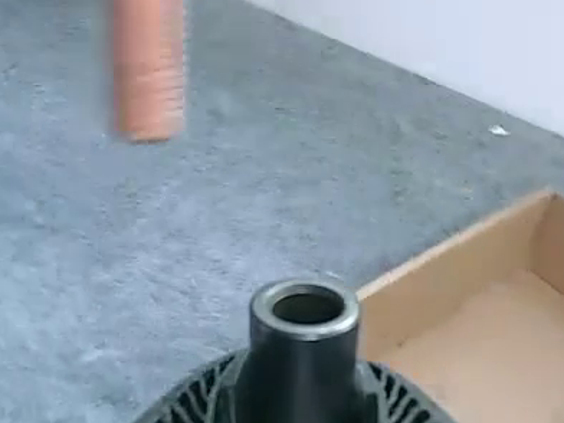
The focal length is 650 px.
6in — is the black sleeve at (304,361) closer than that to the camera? yes
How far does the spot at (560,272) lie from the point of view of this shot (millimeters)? ~320mm
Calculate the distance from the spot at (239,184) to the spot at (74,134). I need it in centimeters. ~10.6cm
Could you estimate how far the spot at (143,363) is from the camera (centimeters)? ~27.4cm
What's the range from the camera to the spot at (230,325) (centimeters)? ~29.4cm
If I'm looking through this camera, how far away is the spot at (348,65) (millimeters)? ~509mm
